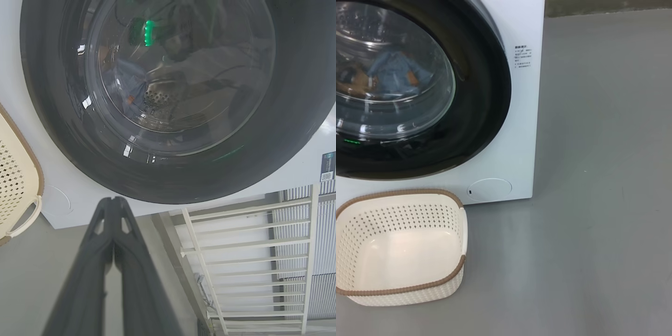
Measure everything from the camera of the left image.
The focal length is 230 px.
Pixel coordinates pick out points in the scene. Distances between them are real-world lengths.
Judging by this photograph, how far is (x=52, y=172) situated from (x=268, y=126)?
422mm

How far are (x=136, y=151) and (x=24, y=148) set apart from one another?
0.752 feet

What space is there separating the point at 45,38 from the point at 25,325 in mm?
574

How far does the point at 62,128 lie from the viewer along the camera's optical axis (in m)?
0.368

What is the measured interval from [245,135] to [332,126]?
0.470 feet

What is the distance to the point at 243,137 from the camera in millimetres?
408

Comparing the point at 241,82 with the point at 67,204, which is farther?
the point at 67,204

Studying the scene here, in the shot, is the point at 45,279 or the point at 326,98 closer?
the point at 326,98

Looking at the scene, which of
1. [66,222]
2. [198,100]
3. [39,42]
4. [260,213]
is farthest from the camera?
[260,213]

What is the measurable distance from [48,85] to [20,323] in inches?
19.57

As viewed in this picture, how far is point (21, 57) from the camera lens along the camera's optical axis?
12.23 inches

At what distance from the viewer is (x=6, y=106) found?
381mm

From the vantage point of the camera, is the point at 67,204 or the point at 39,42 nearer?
the point at 39,42

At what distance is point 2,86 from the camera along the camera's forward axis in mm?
361

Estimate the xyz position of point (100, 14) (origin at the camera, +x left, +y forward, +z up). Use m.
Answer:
(0.098, 0.320, 0.232)

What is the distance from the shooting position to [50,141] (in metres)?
0.427

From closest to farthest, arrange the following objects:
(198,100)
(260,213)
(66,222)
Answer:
(198,100)
(66,222)
(260,213)

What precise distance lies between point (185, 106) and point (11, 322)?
55.8 cm

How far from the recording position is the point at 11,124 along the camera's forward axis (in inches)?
15.25

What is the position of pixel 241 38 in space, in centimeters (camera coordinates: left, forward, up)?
(-10.7, 35.7, 19.2)

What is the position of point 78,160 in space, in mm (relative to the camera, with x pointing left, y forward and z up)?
(163, 399, 13)

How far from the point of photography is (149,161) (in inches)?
17.10

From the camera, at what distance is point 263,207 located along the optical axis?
1564 millimetres
